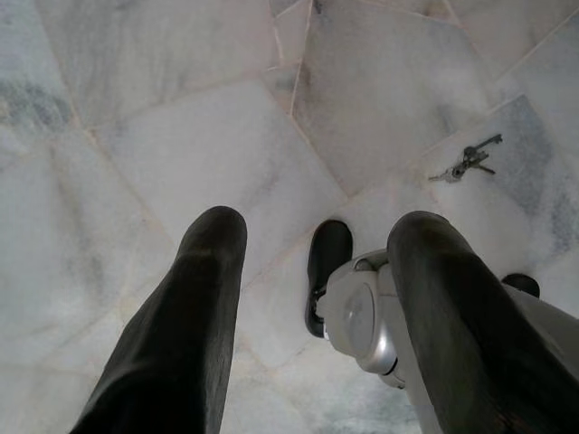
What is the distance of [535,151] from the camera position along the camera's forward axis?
628 millimetres

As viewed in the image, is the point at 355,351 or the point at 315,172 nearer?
the point at 355,351

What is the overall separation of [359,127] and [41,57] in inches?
22.07

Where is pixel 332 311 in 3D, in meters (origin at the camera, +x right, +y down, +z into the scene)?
(0.041, 0.096, 0.367)

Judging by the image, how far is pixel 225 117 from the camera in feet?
2.07

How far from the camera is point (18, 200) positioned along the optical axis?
64.8 centimetres

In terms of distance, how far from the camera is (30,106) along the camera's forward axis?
0.64 m

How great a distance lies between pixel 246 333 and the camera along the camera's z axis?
0.65 m

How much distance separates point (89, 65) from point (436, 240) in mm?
716

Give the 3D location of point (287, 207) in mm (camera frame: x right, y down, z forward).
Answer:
(-8, -13, 638)

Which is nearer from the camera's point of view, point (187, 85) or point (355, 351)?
point (355, 351)

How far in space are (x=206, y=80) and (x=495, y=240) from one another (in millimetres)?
571

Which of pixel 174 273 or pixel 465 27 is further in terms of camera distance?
pixel 465 27

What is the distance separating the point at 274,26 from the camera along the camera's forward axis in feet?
2.04

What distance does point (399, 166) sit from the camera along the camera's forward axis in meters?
0.63

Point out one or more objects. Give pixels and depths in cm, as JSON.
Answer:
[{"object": "marble floor", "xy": [164, 163], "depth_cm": 63.7}]

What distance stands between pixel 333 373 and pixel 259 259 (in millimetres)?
243

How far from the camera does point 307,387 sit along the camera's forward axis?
65.3 cm
